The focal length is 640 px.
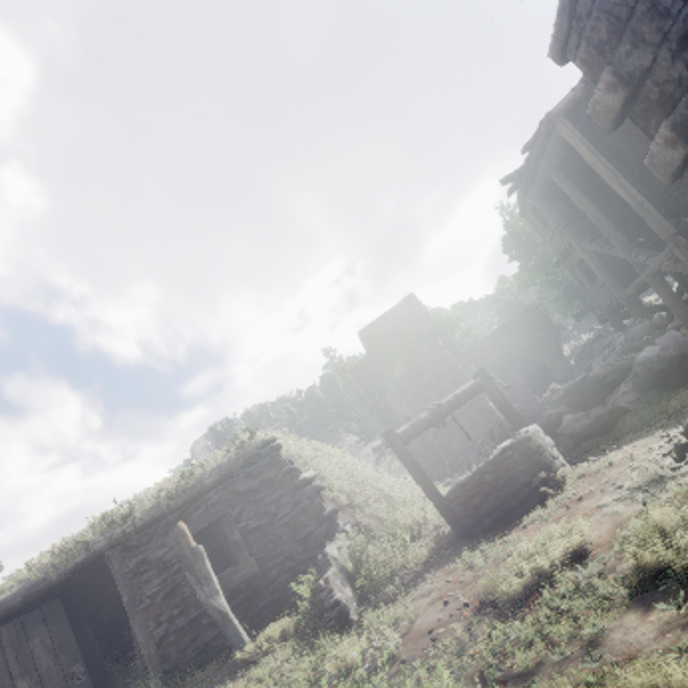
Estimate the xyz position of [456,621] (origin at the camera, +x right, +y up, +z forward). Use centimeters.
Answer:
(113, -269, 636)

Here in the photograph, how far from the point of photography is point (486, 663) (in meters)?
5.14

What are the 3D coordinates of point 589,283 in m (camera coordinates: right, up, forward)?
(9.55, 2.39, 23.84)

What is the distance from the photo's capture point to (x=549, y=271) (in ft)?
132

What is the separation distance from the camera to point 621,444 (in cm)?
977

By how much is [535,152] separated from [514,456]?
14.8 meters

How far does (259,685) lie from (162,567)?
4606 mm

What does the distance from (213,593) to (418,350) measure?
64.8 ft

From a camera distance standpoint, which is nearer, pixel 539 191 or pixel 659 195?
pixel 659 195

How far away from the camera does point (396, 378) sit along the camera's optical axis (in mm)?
28376

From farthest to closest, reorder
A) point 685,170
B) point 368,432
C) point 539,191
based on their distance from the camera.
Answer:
point 368,432
point 539,191
point 685,170

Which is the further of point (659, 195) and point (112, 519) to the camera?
point (659, 195)

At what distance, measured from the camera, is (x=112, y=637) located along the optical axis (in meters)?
19.2

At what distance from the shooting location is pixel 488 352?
36.9 meters

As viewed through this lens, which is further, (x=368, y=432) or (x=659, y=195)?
(x=368, y=432)

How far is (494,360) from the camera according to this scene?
3668 cm

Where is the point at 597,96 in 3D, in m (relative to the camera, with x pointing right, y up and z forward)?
(2.70, 2.63, 6.40)

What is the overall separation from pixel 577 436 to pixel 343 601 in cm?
526

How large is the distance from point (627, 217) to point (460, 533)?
17295 mm

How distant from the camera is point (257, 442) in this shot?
12146 millimetres

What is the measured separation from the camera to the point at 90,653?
14.3 metres

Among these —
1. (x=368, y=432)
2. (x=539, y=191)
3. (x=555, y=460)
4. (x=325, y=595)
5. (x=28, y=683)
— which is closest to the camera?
(x=325, y=595)

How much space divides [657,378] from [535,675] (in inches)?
301
